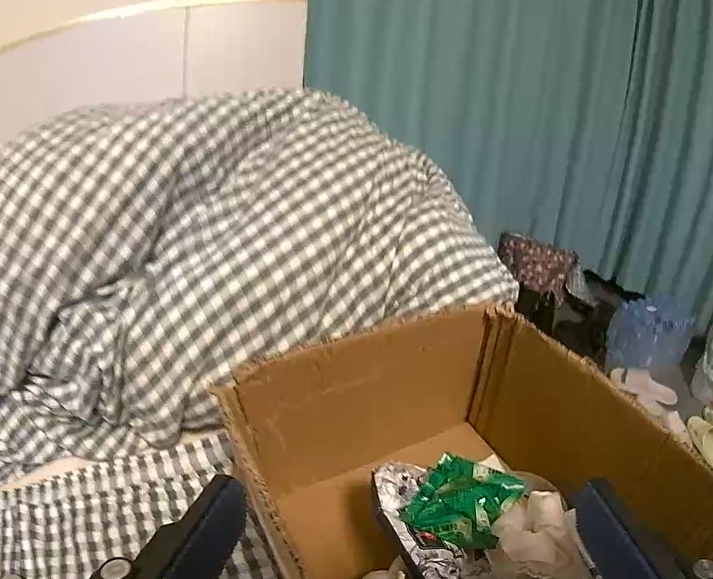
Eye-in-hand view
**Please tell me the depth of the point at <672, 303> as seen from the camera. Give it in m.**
1.502 m or so.

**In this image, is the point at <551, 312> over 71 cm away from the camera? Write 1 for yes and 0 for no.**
1

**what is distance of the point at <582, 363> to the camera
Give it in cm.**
Its depth is about 26.2 cm.

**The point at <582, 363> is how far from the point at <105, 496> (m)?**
roughly 0.434 m

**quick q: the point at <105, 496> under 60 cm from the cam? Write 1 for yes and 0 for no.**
1

